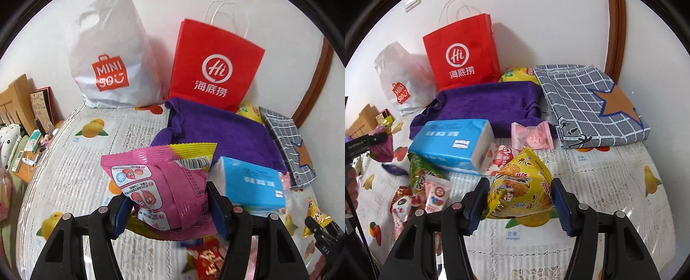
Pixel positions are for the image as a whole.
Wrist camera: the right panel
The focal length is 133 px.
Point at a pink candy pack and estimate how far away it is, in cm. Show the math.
Pixel: (532, 135)
Edges: (511, 136), (551, 135)
Apparent span = √((551 - 511)² + (136 - 135)²) = 40 px
Physical span ≈ 6.9 cm
Distance = focal length · physical span / apparent span = 133 · 6.9 / 40 = 22.9 cm
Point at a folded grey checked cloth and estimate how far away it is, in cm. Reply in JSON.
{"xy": [588, 103], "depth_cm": 29.0}
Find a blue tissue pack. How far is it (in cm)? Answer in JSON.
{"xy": [448, 142], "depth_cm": 18.3}
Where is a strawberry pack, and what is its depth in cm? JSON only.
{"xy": [500, 160], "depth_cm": 19.8}
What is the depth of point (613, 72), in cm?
38.8
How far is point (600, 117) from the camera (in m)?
0.259
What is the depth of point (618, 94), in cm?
28.6
